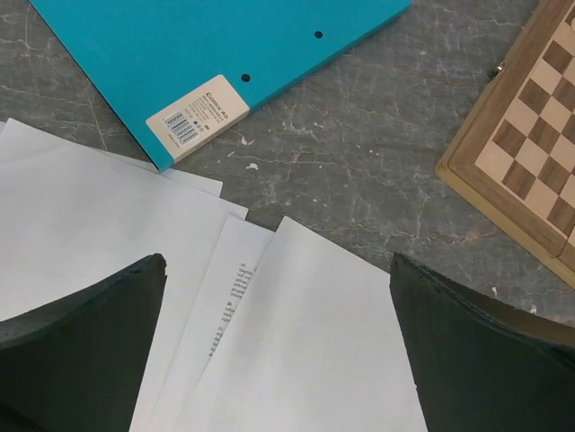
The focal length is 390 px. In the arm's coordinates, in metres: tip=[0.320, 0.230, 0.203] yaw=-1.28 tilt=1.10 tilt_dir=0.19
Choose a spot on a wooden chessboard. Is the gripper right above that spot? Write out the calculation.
Wooden chessboard: at (565, 112)
Going straight down, the gripper lands at: (234, 282)
Error right in the picture ≈ 0.343 m
Error up in the picture ≈ 0.178 m
Picture right, in the arm's axes = (cos(yaw), sin(yaw)) = (cos(-1.28), sin(-1.28)) = (0.287, -0.958)
Picture up, in the arm's axes = (-sin(yaw), cos(yaw)) = (0.958, 0.287)
Move = error right · picture right + error up · picture up = 0.343 · (0.287, -0.958) + 0.178 · (0.958, 0.287) = (0.269, -0.278) m
New position = tip + move = (0.320, 0.230) + (0.269, -0.278) = (0.589, -0.048) m
Distance to move = √(0.269² + (-0.278)²) = 0.387 m
Lined up (within 0.02 m)? 0.387 ≥ 0.02, so no
